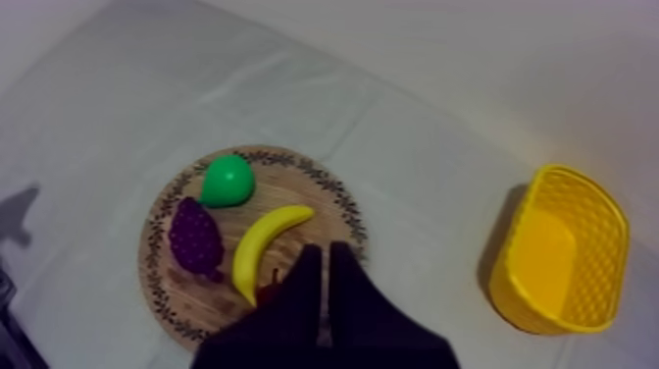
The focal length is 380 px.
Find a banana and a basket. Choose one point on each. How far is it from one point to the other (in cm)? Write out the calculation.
Banana: at (261, 245), depth: about 45.7 cm
Basket: at (561, 250), depth: about 51.2 cm
Offset in the image plane: about 43.8 cm
Depth offset = 51.2 - 45.7 = 5.5 cm
Straight-line distance = sqrt(offset in the image plane^2 + depth offset^2) = sqrt(43.8^2 + 5.5^2) = 44.1 cm
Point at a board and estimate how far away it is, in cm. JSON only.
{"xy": [298, 184], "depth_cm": 52.5}
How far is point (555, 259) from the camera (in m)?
0.51
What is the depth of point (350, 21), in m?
0.58
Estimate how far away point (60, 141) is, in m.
0.53
